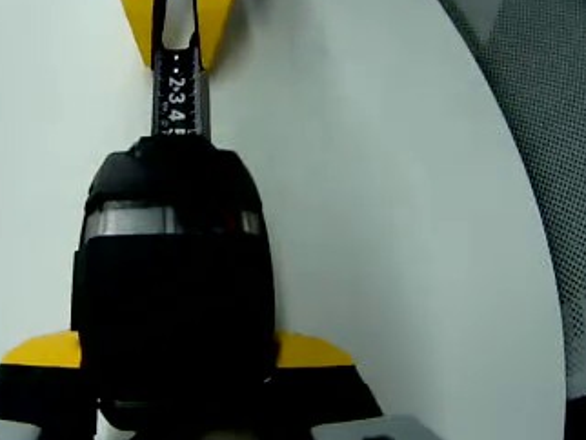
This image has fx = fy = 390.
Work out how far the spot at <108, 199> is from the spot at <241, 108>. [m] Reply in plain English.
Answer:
Straight-line distance, the spot at <108, 199> to the spot at <241, 108>: 0.133 meters.
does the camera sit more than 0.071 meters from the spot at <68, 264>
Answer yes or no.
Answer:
Yes
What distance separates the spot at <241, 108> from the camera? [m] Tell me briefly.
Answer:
The spot at <241, 108> sits 0.194 meters from the camera.
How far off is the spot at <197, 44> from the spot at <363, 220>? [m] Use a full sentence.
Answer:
The spot at <363, 220> and the spot at <197, 44> sit about 0.125 meters from each other.
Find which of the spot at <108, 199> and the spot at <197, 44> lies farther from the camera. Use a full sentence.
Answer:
Looking at the spot at <108, 199> and the spot at <197, 44>, the one further back is the spot at <197, 44>.
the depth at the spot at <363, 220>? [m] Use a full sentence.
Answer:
The camera sees the spot at <363, 220> at a depth of 0.188 meters.
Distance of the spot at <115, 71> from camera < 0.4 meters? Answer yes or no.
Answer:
Yes
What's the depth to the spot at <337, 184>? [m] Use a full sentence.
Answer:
The camera sees the spot at <337, 184> at a depth of 0.192 meters.
